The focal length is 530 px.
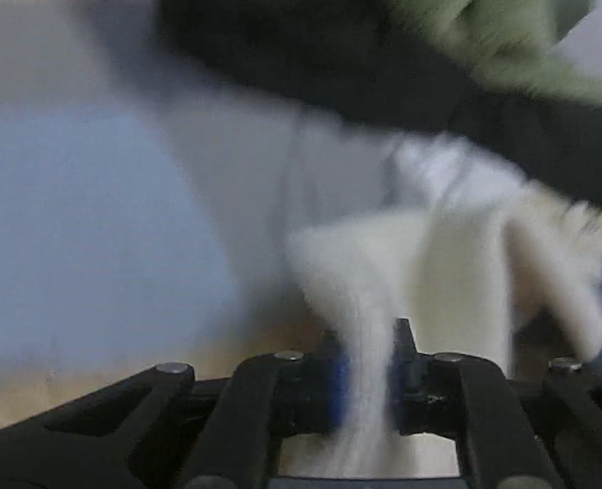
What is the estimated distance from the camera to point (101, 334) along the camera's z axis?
233 mm

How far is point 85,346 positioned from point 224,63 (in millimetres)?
247

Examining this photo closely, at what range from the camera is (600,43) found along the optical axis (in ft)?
4.910

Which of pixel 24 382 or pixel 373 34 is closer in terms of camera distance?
pixel 24 382

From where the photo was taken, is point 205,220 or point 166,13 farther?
point 166,13

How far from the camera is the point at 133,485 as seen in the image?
0.208ft

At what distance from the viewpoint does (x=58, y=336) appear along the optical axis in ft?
0.729

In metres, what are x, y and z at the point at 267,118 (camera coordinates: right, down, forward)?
(-0.026, -0.094, 0.392)

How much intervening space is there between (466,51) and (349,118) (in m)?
0.163

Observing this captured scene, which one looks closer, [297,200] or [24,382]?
[24,382]

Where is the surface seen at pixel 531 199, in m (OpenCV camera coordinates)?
(0.225, -0.043, 0.489)

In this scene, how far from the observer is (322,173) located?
38.2 centimetres

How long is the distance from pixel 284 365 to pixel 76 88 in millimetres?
290

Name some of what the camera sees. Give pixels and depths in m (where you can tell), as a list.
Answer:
- black garment [299, 31]: 0.397 m
- striped sweater [442, 273]

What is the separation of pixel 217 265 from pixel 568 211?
39.4 cm

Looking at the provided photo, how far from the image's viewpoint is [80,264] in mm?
252

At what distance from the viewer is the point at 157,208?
0.297 meters

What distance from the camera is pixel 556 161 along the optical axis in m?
0.512
